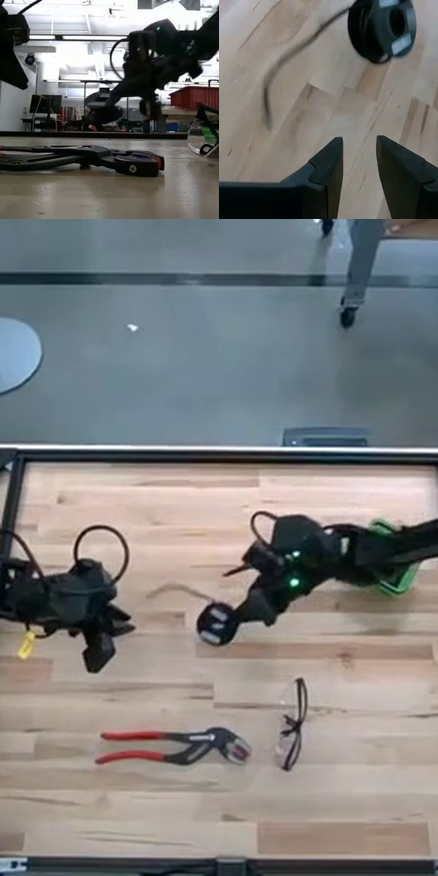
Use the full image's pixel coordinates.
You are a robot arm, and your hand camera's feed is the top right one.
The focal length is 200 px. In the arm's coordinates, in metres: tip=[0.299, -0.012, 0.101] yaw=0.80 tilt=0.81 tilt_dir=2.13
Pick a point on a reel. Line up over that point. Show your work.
Reel: at (382, 27)
Where the gripper would land: (323, 172)
Offset right in the picture ≈ 0.044 m
Offset up in the picture ≈ 0.138 m
Picture right, in the arm's axes = (cos(yaw), sin(yaw)) = (cos(0.80), sin(0.80)) = (0.697, 0.717)
Picture up, in the arm's axes = (-sin(yaw), cos(yaw)) = (-0.717, 0.697)
Move = offset right × picture right + offset up × picture up = 0.044 × (0.697, 0.717) + 0.138 × (-0.717, 0.697) = (-0.068, 0.128) m
Target = tip + move = (0.299, -0.012) + (-0.068, 0.128) = (0.231, 0.116) m
Length of the move = √((-0.068)² + 0.128²) = 0.145 m
Lined up before moving (within 0.02 m)? 0.145 ≥ 0.02, so no
